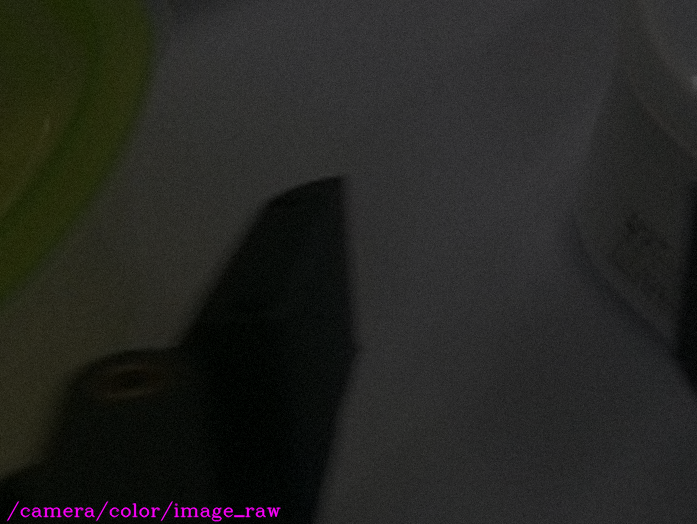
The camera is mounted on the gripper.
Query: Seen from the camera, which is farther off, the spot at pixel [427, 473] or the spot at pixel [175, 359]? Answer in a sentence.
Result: The spot at pixel [427, 473], it's more distant.
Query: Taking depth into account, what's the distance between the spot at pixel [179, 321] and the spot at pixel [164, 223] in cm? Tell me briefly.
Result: ~2.3 centimetres
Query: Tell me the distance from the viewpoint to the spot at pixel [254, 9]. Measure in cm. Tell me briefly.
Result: Close to 20.4 centimetres.
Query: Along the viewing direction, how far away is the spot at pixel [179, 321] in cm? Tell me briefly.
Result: Somewhere near 16.3 centimetres.
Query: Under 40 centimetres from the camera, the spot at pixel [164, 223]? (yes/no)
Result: yes
